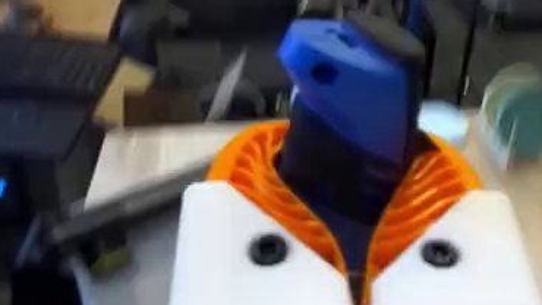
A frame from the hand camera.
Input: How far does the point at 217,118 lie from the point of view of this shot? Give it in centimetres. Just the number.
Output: 105.1
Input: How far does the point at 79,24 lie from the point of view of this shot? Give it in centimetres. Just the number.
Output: 155.3
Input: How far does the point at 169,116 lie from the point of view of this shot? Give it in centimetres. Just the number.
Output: 109.0
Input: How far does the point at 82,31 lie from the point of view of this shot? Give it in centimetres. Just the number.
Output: 151.5
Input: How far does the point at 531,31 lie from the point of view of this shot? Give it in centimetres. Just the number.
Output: 348.5
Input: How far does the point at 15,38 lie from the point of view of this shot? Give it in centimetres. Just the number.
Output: 104.3
